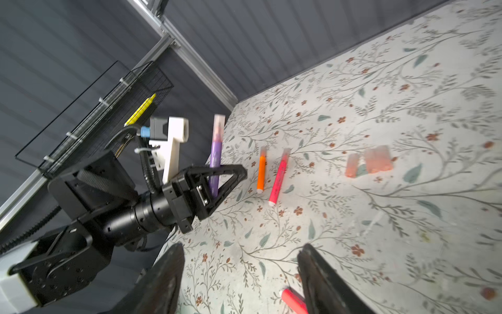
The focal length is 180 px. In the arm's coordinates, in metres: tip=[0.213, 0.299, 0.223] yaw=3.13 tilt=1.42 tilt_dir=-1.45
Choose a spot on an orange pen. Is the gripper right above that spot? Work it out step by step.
Orange pen: pixel (260, 183)
Spot straight below the gripper: below the picture
Error right in the picture ~ -0.101 m
Error up in the picture ~ 0.241 m
Picture right, in the arm's axes = (cos(yaw), sin(yaw)) = (cos(3.13), sin(3.13)) = (-1.000, 0.012)
Picture up, in the arm's axes = (-sin(yaw), cos(yaw)) = (-0.012, -1.000)
Move = error right * picture right + error up * picture up = -0.101 * (-1.000, 0.012) + 0.241 * (-0.012, -1.000) = (0.098, -0.242) m
Target = tip + move = (0.213, 0.299) + (0.098, -0.242) = (0.311, 0.057) m
Length of the move = sqrt(0.098**2 + (-0.242)**2) = 0.261 m
Lined up (within 0.02 m)? 0.261 >= 0.02, so no
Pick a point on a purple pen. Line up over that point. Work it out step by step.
Purple pen: pixel (215, 160)
Spot straight below the gripper: below the picture
Error right in the picture ~ -0.071 m
Error up in the picture ~ 0.152 m
Picture right, in the arm's axes = (cos(yaw), sin(yaw)) = (cos(3.13), sin(3.13)) = (-1.000, 0.012)
Picture up, in the arm's axes = (-sin(yaw), cos(yaw)) = (-0.012, -1.000)
Move = error right * picture right + error up * picture up = -0.071 * (-1.000, 0.012) + 0.152 * (-0.012, -1.000) = (0.069, -0.153) m
Target = tip + move = (0.213, 0.299) + (0.069, -0.153) = (0.282, 0.146) m
Length of the move = sqrt(0.069**2 + (-0.153)**2) = 0.168 m
Lined up before moving (within 0.02 m)? 0.168 >= 0.02, so no
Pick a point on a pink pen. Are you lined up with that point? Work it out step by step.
Pink pen: pixel (276, 189)
Spot straight below the gripper: below the picture
Error right in the picture ~ -0.064 m
Error up in the picture ~ 0.205 m
Picture right, in the arm's axes = (cos(yaw), sin(yaw)) = (cos(3.13), sin(3.13)) = (-1.000, 0.012)
Picture up, in the arm's axes = (-sin(yaw), cos(yaw)) = (-0.012, -1.000)
Move = error right * picture right + error up * picture up = -0.064 * (-1.000, 0.012) + 0.205 * (-0.012, -1.000) = (0.062, -0.206) m
Target = tip + move = (0.213, 0.299) + (0.062, -0.206) = (0.275, 0.093) m
Length of the move = sqrt(0.062**2 + (-0.206)**2) = 0.215 m
Lined up (within 0.02 m)? 0.215 >= 0.02, so no
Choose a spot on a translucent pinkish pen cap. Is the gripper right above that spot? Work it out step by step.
Translucent pinkish pen cap: pixel (218, 125)
Spot straight below the gripper: below the picture
Error right in the picture ~ -0.042 m
Error up in the picture ~ 0.181 m
Picture right, in the arm's axes = (cos(yaw), sin(yaw)) = (cos(3.13), sin(3.13)) = (-1.000, 0.012)
Picture up, in the arm's axes = (-sin(yaw), cos(yaw)) = (-0.012, -1.000)
Move = error right * picture right + error up * picture up = -0.042 * (-1.000, 0.012) + 0.181 * (-0.012, -1.000) = (0.040, -0.182) m
Target = tip + move = (0.213, 0.299) + (0.040, -0.182) = (0.253, 0.117) m
Length of the move = sqrt(0.040**2 + (-0.182)**2) = 0.186 m
Lined up (within 0.02 m)? 0.186 >= 0.02, so no
